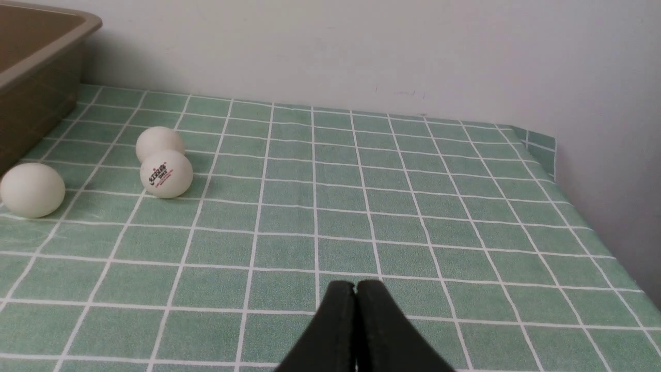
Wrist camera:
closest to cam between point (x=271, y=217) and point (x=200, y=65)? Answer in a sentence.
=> The closer one is point (x=271, y=217).
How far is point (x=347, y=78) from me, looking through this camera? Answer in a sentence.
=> I'd say 55.4 cm.
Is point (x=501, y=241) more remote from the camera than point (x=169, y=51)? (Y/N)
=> N
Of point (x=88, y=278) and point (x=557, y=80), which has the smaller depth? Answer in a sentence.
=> Point (x=88, y=278) is closer to the camera.
